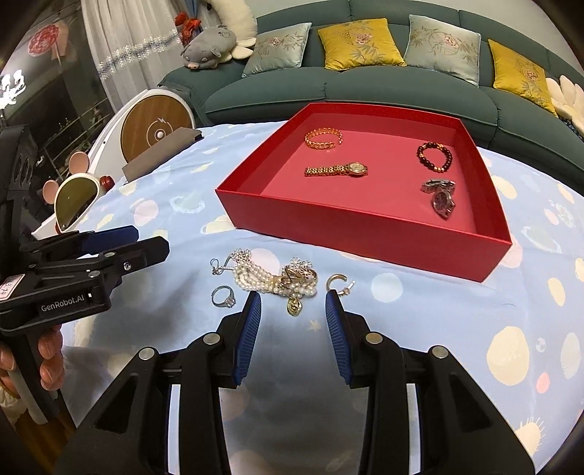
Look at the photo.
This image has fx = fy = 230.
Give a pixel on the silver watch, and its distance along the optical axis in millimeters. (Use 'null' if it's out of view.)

(440, 196), 178 millimeters

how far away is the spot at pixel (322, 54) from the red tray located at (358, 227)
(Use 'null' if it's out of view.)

1332 millimeters

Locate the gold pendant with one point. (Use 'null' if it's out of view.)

(294, 306)

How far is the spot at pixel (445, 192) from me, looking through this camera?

172 millimeters

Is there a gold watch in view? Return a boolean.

true

